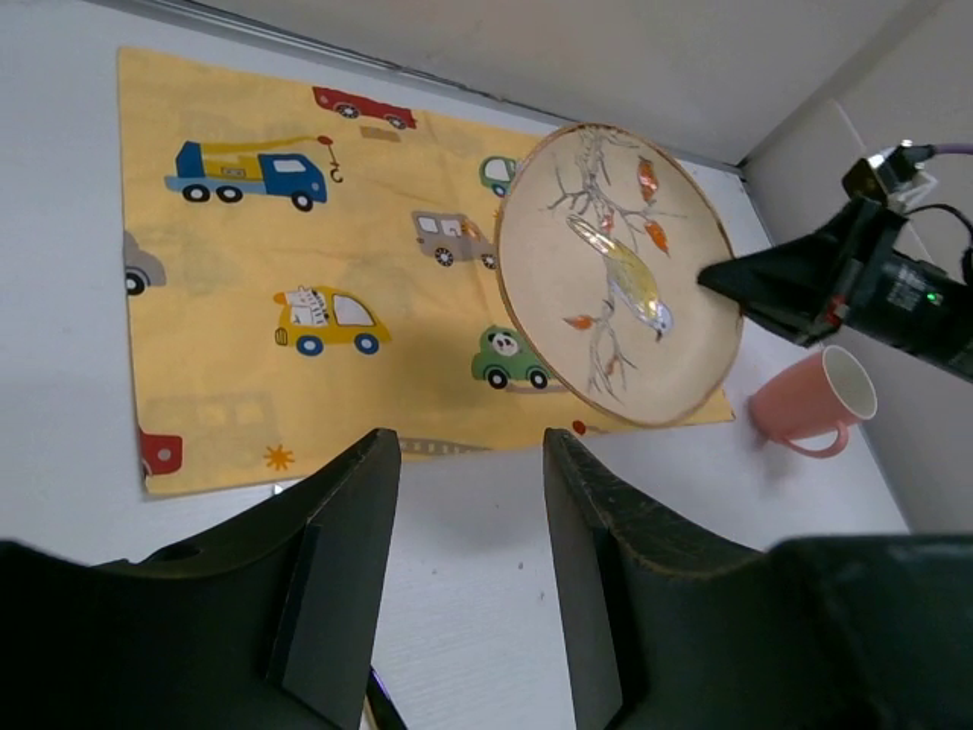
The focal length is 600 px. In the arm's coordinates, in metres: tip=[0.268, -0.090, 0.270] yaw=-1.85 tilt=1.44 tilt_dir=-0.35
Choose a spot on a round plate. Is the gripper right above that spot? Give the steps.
Round plate: at (610, 231)
Spot straight below the gripper: (271, 603)
Error right in the image ≈ 0.153 m
Error up in the image ≈ 0.224 m
Image right, in the arm's axes = (cos(yaw), sin(yaw)) = (cos(-1.85), sin(-1.85)) = (-0.276, -0.961)
Image up, in the arm's axes = (-sin(yaw), cos(yaw)) = (0.961, -0.276)
Move = error right × image right + error up × image up = 0.153 × (-0.276, -0.961) + 0.224 × (0.961, -0.276) = (0.173, -0.209) m
Target = tip + move = (0.268, -0.090) + (0.173, -0.209) = (0.441, -0.299) m
Distance to move = √(0.173² + (-0.209)²) = 0.271 m
Lined up (within 0.02 m)? 0.271 ≥ 0.02, so no
